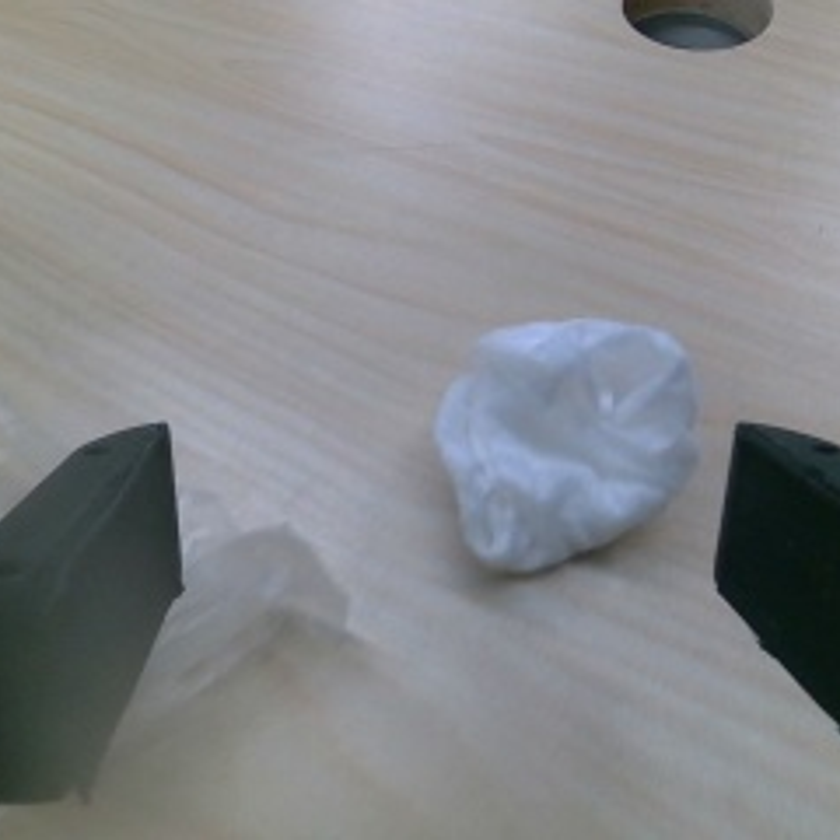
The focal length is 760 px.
Check whether the width of the crumpled white paper ball is under 9.8 cm. Yes or no?
=> Yes
